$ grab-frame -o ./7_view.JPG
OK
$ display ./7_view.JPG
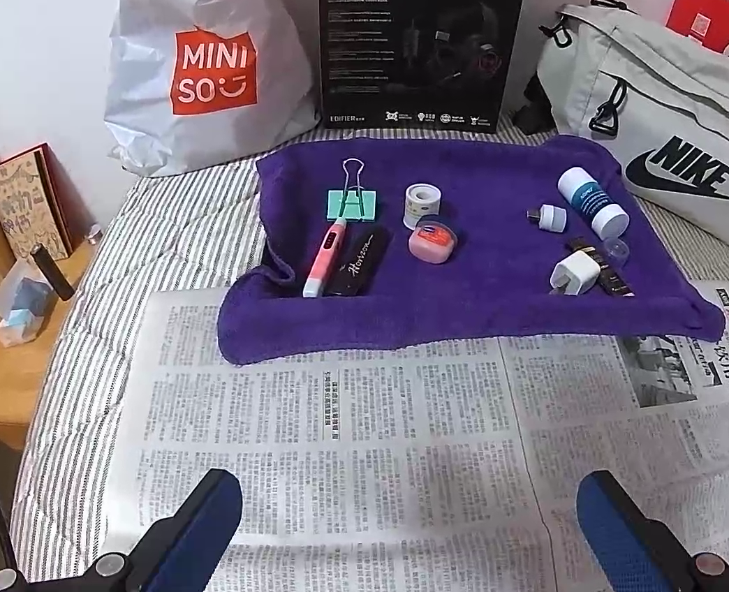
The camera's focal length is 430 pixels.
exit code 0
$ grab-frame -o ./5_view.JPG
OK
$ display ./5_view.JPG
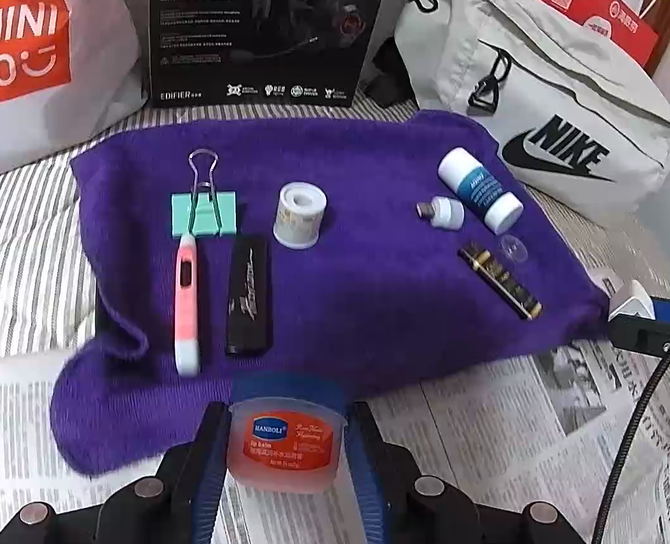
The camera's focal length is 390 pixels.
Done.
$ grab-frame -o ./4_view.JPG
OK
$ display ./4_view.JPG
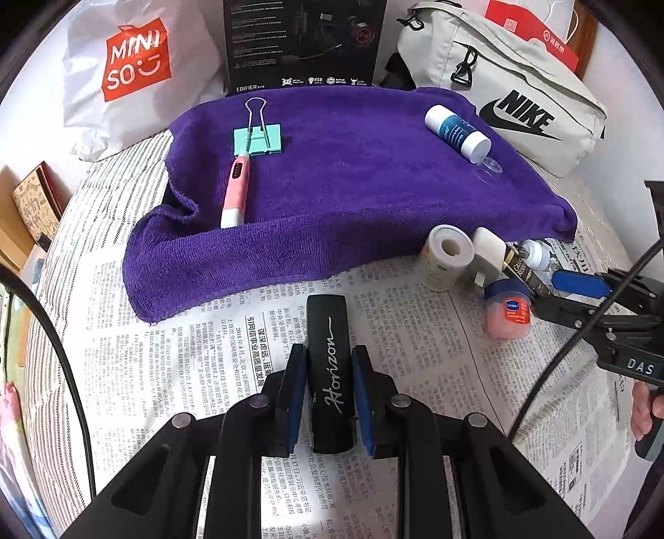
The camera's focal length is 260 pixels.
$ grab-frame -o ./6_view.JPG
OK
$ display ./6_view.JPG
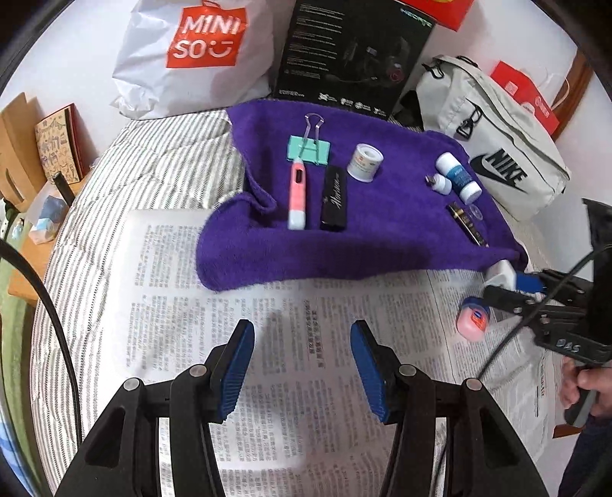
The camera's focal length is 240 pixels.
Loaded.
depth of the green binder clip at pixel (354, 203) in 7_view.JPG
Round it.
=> About 0.37 m
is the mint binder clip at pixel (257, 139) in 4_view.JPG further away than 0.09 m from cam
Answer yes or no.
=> Yes
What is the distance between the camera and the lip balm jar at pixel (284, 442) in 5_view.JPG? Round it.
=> About 0.10 m
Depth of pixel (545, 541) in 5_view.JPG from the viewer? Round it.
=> About 0.05 m
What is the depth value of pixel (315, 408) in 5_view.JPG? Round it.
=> About 0.11 m
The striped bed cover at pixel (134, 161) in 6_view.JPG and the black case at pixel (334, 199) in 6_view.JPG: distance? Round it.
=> About 0.23 m
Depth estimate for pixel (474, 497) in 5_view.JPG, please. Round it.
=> About 0.18 m
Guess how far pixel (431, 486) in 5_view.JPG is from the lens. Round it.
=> About 0.07 m
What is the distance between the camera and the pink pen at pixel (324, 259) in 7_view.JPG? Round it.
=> About 0.32 m
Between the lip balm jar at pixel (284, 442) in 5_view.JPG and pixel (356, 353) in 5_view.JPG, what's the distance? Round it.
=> About 0.12 m
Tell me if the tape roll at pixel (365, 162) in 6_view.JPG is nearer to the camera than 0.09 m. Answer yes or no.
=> No
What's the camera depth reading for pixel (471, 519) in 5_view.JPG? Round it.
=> About 0.06 m
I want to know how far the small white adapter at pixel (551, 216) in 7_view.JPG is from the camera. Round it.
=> About 0.35 m
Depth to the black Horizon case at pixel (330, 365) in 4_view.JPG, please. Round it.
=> About 0.11 m
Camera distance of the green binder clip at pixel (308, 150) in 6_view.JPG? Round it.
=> About 0.22 m
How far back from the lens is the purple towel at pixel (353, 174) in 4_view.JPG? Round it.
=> About 0.19 m
